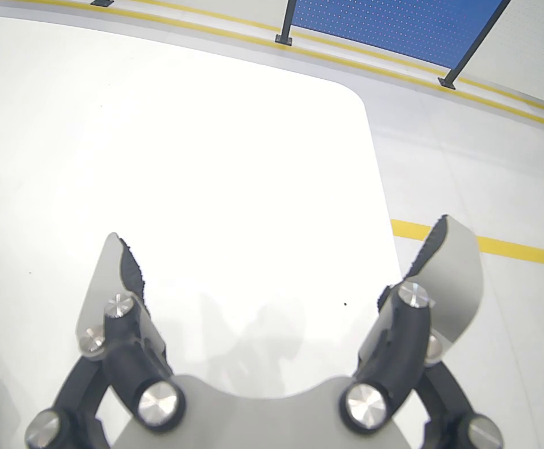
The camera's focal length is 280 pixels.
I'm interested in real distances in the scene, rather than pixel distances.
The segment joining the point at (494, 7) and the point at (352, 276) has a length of 258cm.
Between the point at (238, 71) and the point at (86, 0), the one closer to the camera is the point at (238, 71).
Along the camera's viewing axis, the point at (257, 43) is 200cm out.
